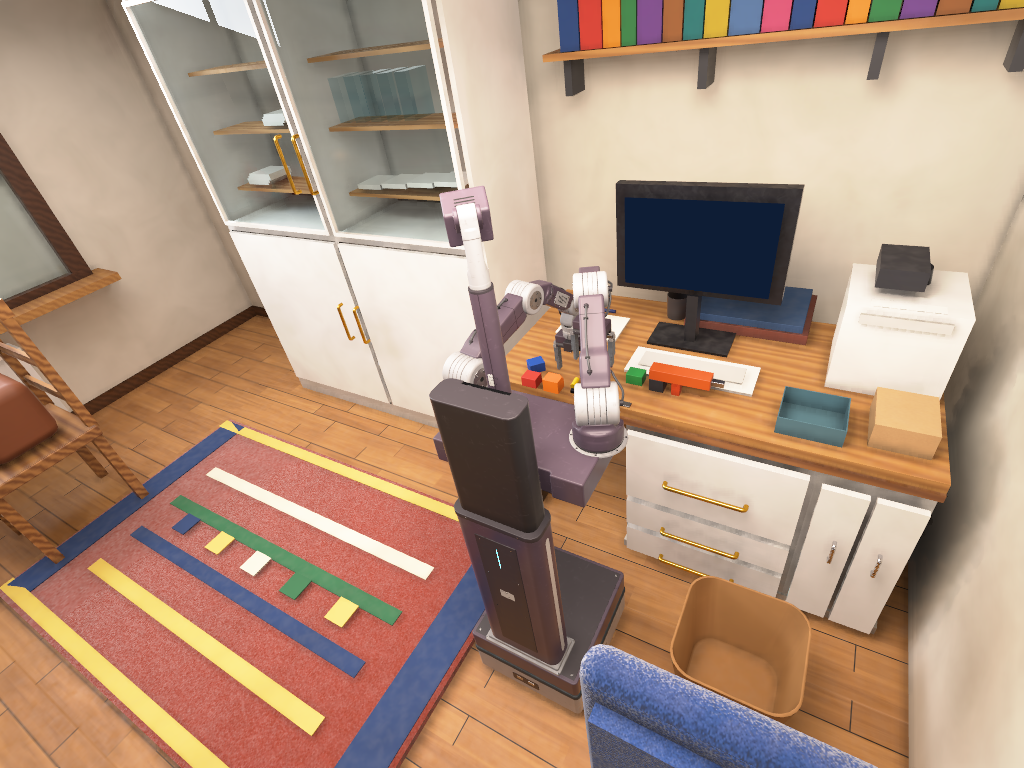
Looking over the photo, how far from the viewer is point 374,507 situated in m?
2.599

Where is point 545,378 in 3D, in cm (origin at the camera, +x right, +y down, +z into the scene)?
(12.0, -2.0, 190.1)

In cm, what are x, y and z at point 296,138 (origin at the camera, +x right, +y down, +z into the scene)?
(-88.3, -100.6, 216.8)

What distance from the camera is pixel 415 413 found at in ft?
10.128

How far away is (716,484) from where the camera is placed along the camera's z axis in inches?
68.53

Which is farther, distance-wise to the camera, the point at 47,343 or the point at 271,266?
the point at 47,343

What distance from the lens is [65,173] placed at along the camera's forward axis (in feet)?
10.802

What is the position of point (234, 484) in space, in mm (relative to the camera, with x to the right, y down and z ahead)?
(-1498, 543, 2856)

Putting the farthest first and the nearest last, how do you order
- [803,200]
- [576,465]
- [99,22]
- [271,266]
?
[99,22], [271,266], [803,200], [576,465]

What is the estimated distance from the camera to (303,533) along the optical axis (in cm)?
252.7

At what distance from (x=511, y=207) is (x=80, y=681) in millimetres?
2590

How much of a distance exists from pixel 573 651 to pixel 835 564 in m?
0.884

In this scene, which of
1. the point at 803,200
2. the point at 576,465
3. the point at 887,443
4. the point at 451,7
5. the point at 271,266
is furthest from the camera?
the point at 271,266

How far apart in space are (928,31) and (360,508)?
280.9 centimetres

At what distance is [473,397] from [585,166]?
165.2 centimetres

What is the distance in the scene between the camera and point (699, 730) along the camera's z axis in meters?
0.738

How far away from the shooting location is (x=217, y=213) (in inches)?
158.53

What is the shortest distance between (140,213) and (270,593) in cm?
296.1

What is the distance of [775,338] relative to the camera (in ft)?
6.468

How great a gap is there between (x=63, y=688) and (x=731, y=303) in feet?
10.028

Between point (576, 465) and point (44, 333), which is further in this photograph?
point (44, 333)

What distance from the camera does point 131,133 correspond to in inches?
139.74

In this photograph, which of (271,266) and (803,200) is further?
(271,266)
